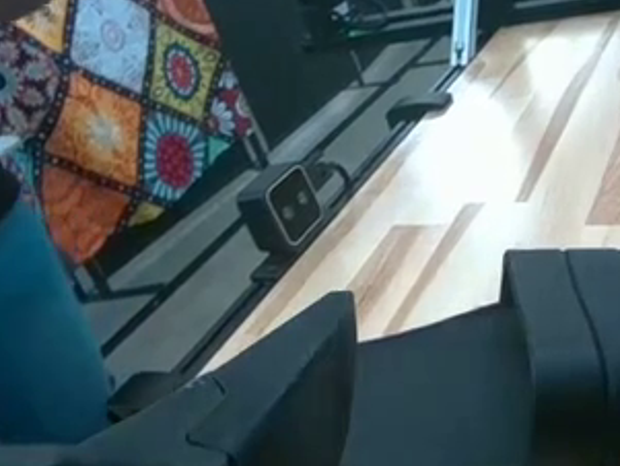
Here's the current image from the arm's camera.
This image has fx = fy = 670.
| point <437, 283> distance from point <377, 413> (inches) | 4.8 |
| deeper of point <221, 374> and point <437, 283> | point <437, 283> |
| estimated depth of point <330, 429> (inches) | 3.5 |
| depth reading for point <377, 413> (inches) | 10.7 |
